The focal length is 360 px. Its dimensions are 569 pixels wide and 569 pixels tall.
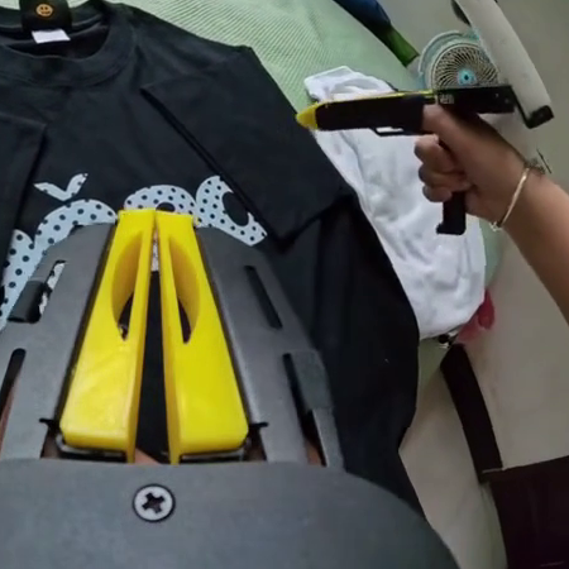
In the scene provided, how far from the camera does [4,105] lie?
0.676ft

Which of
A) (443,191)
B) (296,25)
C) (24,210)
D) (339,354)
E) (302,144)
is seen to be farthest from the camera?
(296,25)

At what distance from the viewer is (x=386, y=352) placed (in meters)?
0.394

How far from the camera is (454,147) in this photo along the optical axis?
24.7 cm

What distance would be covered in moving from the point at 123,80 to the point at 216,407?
359 millimetres

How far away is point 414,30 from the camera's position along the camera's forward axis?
105.8 centimetres

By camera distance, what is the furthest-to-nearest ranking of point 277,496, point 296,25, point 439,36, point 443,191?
point 439,36
point 296,25
point 443,191
point 277,496

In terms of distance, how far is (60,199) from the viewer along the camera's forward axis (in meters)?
0.225

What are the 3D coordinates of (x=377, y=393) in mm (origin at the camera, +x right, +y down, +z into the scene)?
(101, 113, 373)

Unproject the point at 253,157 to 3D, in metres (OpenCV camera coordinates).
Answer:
(-0.029, -0.134, 0.367)

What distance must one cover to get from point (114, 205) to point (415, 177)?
0.384m

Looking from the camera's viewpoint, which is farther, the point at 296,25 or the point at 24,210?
the point at 296,25

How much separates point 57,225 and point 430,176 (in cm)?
29.3

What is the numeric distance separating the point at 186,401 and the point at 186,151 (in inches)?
11.91

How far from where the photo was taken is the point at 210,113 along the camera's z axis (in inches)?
13.89

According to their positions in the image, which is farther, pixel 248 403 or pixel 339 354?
pixel 339 354

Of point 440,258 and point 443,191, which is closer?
point 443,191

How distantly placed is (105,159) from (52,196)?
6.2cm

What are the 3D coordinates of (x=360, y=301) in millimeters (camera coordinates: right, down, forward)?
(81, 19, 385)

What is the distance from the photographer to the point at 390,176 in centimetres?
44.6

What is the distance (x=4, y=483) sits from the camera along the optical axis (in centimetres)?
4.1

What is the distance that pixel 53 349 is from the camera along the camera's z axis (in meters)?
0.066

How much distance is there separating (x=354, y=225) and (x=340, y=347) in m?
0.144
